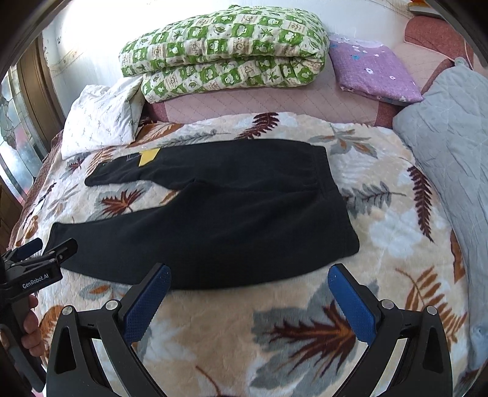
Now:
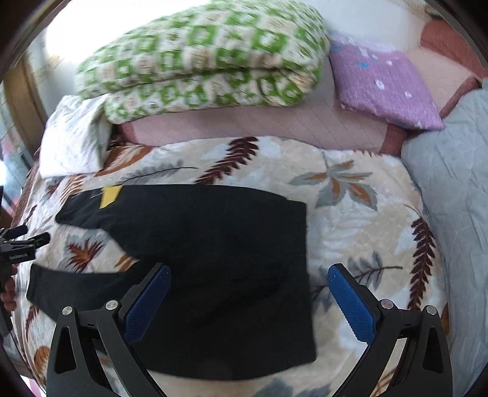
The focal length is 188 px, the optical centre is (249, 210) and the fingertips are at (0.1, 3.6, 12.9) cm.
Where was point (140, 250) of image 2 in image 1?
[188, 185]
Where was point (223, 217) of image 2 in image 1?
[264, 156]
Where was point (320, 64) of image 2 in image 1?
[324, 54]
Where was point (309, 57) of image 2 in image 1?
[318, 48]
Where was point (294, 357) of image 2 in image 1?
[334, 253]
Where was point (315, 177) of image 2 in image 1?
[326, 138]
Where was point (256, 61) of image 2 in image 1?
[281, 51]
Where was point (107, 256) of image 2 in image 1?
[149, 198]
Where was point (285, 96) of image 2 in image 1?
[300, 77]
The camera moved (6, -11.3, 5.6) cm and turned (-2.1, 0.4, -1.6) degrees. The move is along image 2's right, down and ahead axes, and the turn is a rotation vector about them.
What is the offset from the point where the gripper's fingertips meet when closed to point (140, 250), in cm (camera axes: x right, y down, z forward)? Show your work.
In image 1: (188, 185)
Lens distortion: too large to triangulate
Depth ≈ 23.3 cm
Right of the camera ≈ -15.7 cm
Down from the camera ≈ 5.8 cm
From the fingertips = (right, down, depth) − fingertips = (-15.7, 5.8, 23.3) − (0.1, 3.6, 12.9) = (-15.8, 2.2, 10.4) cm
Between the fingers? no
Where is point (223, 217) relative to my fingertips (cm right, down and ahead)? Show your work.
In image 1: (264, 156)
Lens distortion: small
Without the rotation = (264, 156) rotated by (2.1, -0.4, 1.6) degrees = (264, 149)
Disparity in y = 149 − 217 = -68 px
Pixels from centre = 149 − 210 = -61 px
Depth = (focal length × move down − pixels from centre × move ahead) / disparity = (188 × (-11.3) − (-61) × 5.6) / (-68) = (-2124.4 − (-341.6)) / (-68) = -1782.8 / (-68) = 26.2 cm
Right of the camera = (x − centre x) × depth / focal length = (223 − 249) × 26.2 / 188 = -3.6 cm
Down from the camera = (y − centre y) × depth / focal length = (217 − 210) × 26.2 / 188 = 1.0 cm
From the fingertips = (right, down, depth) − fingertips = (-3.6, 1.0, 26.2) − (0.1, 3.6, 12.9) = (-3.7, -2.6, 13.3) cm
Between the fingers? no
